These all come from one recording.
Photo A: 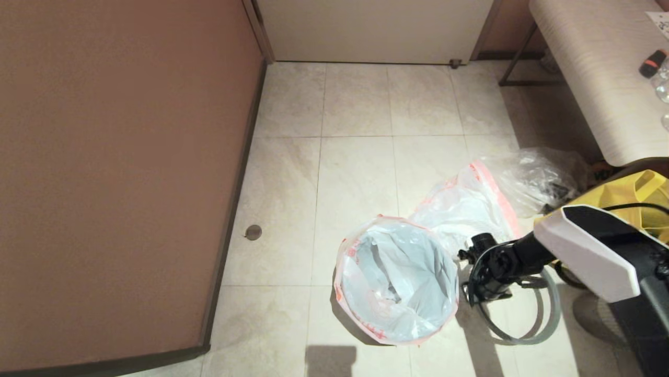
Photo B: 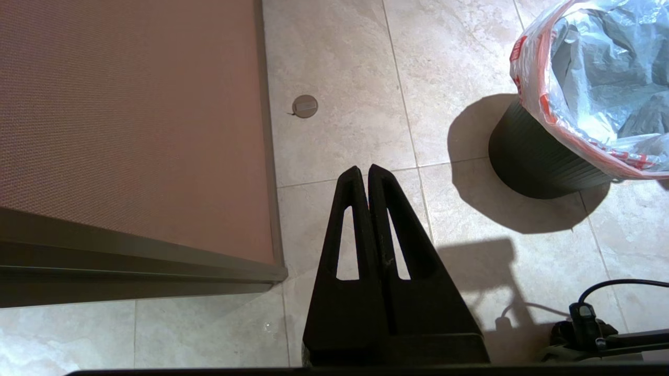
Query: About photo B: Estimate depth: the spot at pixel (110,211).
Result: About 20.8 centimetres
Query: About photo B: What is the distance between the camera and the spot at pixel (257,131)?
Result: About 63.3 centimetres
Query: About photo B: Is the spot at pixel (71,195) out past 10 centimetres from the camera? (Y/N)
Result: Y
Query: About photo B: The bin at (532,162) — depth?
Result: About 59.3 centimetres
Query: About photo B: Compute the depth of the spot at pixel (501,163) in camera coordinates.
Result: About 67.6 centimetres
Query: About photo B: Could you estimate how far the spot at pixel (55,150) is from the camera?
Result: About 17.6 centimetres
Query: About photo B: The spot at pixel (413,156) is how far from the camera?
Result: About 72.9 centimetres
